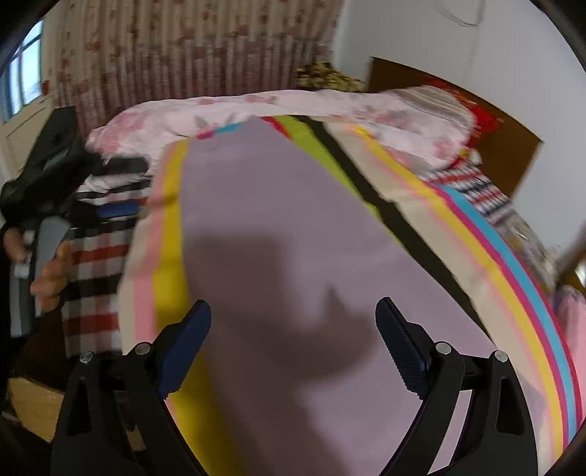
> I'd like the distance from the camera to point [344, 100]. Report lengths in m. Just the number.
1.081
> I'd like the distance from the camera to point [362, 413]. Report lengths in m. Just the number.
0.120
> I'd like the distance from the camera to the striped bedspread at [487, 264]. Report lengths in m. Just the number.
0.262
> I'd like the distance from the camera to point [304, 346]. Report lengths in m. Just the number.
0.155
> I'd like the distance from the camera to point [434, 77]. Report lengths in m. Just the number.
1.021
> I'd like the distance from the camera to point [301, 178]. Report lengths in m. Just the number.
0.282
